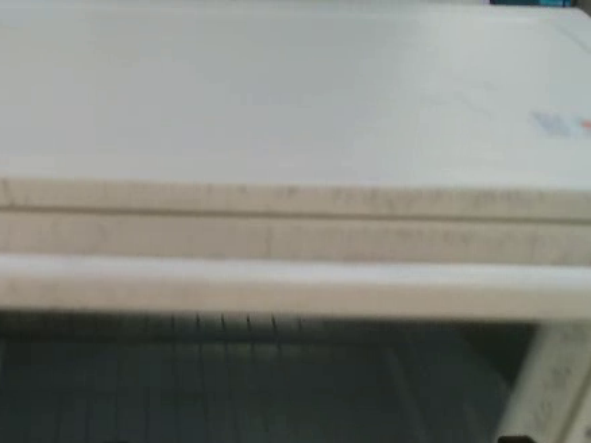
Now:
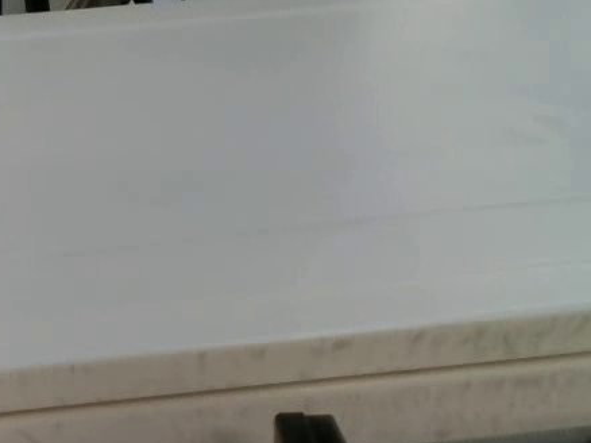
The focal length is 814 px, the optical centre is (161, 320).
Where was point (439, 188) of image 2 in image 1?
[375, 124]
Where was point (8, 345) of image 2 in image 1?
[98, 169]
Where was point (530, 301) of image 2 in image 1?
[408, 182]
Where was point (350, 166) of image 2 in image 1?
[322, 108]
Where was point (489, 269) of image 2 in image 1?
[390, 165]
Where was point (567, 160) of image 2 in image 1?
[462, 118]
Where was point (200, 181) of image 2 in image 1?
[224, 106]
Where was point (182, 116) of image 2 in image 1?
[219, 70]
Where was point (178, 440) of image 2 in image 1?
[190, 244]
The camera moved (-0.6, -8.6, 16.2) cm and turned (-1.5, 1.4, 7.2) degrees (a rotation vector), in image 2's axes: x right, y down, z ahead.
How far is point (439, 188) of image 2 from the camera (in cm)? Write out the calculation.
In image 1: (375, 124)
Lens distortion: small
With the camera's turn undone = (375, 124) rotated by (1.5, -1.4, -7.2) degrees = (328, 78)
Shift in x = 328 - 439 = -111 px
Pixels from centre = 328 - 161 = 167 px
Depth = (focal length * move right - pixels from centre * move ahead) / shift = (814 * (-0.6) - 167 * 16.2) / (-111) = (-488.4 - 2705.4) / (-111) = -3193.8 / (-111) = 28.8 cm
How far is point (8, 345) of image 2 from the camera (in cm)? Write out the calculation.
In image 1: (98, 169)
Lens distortion: small
With the camera's turn undone = (98, 169) rotated by (1.5, -1.4, -7.2) degrees = (58, 157)
Shift in y = 157 - 345 = -188 px
Pixels from centre = 157 - 320 = -163 px
Depth = (focal length * move down - pixels from centre * move ahead) / shift = (814 * (-8.6) - (-163) * 16.2) / (-188) = (-7000.4 - (-2640.6)) / (-188) = -4359.8 / (-188) = 23.2 cm
